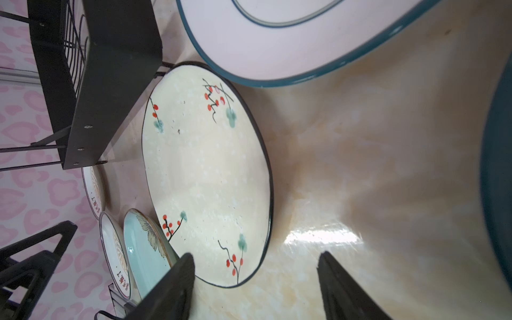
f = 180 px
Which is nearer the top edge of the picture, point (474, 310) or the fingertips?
The fingertips
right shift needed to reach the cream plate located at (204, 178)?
Nope
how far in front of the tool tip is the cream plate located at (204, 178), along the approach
96mm
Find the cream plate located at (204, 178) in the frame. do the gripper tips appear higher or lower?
Lower
